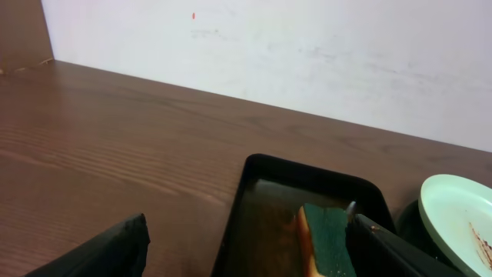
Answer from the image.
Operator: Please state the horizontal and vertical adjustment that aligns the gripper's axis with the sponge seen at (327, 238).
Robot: 85 millimetres to the right, 141 millimetres down
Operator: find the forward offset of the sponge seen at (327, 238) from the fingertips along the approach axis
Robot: 122 millimetres
